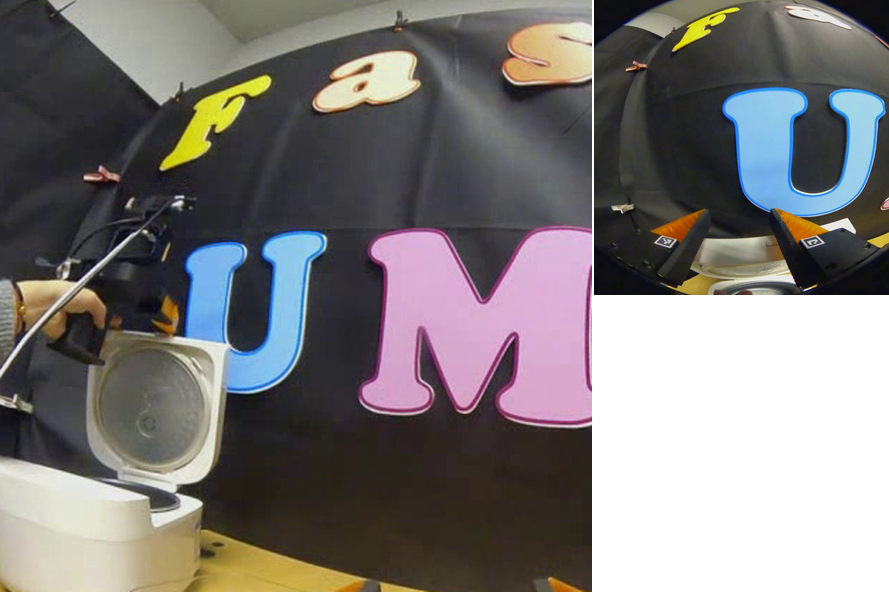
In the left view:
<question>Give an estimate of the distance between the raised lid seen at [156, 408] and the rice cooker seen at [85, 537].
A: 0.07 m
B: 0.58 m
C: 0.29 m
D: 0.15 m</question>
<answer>C</answer>
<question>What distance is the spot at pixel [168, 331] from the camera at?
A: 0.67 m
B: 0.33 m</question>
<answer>A</answer>
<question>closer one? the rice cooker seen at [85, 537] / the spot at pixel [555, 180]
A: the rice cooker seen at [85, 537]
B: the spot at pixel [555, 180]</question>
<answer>A</answer>
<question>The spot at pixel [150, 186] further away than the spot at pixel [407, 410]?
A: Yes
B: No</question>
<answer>A</answer>
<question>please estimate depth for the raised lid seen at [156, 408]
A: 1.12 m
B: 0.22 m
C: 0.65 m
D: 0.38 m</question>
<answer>C</answer>
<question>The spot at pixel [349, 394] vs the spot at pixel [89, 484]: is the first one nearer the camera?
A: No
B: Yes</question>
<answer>A</answer>
